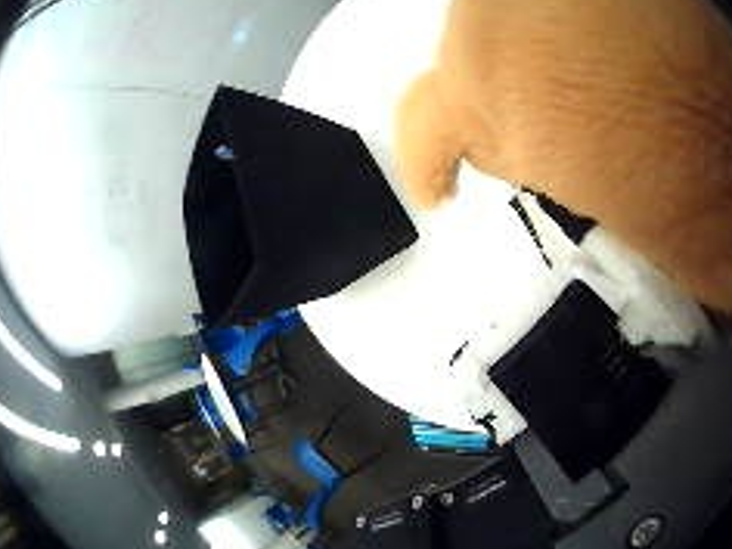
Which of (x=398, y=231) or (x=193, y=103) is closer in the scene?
(x=398, y=231)

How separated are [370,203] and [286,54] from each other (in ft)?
5.82

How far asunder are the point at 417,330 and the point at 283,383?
2.62 meters

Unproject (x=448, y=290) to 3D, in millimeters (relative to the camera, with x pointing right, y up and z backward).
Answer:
(135, -27, -373)

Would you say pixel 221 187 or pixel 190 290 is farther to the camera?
pixel 190 290

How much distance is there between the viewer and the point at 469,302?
0.35m

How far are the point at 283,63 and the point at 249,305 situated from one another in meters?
1.87

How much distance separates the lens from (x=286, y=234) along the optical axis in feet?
0.68

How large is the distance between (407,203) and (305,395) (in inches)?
98.52

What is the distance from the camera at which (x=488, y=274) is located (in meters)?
0.33

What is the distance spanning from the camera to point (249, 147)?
213mm

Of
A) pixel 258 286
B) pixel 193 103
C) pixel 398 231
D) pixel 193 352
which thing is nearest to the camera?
pixel 258 286

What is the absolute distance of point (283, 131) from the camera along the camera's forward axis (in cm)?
26.3

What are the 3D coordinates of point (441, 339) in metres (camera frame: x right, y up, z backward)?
(0.132, -0.117, -0.395)

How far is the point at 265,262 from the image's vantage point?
18.6 centimetres

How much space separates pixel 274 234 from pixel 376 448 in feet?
7.22

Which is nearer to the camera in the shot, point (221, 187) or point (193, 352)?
point (221, 187)

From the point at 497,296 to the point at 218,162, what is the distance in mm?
540

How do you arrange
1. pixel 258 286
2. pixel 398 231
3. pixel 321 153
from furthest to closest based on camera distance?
pixel 398 231
pixel 321 153
pixel 258 286

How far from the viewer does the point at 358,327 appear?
1.701 ft

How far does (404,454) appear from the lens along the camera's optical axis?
5.187 feet

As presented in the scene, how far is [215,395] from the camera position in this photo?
1987 millimetres

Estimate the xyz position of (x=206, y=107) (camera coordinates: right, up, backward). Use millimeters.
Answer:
(-1164, 1147, -1193)
